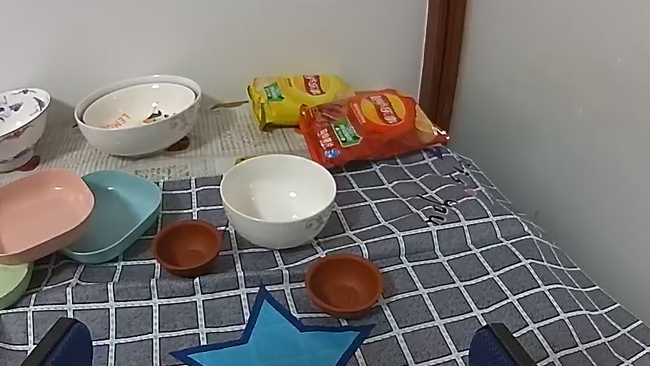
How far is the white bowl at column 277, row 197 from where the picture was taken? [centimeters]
About 51.8 centimeters.
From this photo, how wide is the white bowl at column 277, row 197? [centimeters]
About 11.8 centimeters.
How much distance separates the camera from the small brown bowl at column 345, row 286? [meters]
About 0.422 meters.
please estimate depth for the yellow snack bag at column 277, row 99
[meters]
About 0.673 meters.
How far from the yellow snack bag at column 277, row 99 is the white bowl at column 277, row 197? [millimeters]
About 215 millimeters.
